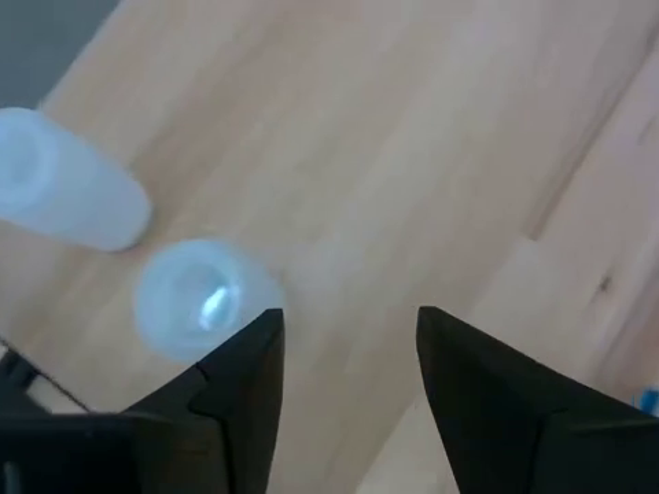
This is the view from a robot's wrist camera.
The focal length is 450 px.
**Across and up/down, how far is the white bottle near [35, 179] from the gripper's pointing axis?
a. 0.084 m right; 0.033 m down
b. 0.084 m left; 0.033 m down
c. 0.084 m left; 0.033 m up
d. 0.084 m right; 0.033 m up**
c.

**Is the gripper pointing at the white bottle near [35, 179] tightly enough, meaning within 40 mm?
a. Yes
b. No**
b.

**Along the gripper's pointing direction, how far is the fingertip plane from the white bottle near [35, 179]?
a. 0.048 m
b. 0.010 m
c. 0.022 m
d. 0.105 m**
c.

